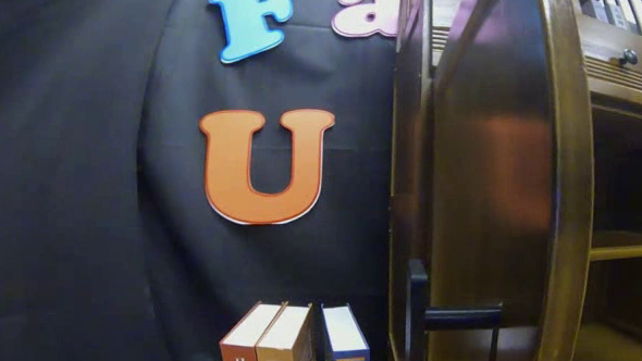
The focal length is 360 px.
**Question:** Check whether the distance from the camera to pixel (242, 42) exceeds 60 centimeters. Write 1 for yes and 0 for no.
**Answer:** 1

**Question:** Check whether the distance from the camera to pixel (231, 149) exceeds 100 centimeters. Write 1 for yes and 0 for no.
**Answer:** 0

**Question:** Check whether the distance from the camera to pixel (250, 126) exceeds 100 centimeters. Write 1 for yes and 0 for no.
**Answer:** 0

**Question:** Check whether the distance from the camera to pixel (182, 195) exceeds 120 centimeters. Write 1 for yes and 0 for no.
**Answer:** 0

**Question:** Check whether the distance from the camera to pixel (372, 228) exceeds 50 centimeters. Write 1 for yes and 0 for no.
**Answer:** 1

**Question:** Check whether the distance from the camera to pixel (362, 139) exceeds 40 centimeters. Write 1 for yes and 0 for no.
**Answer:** 1

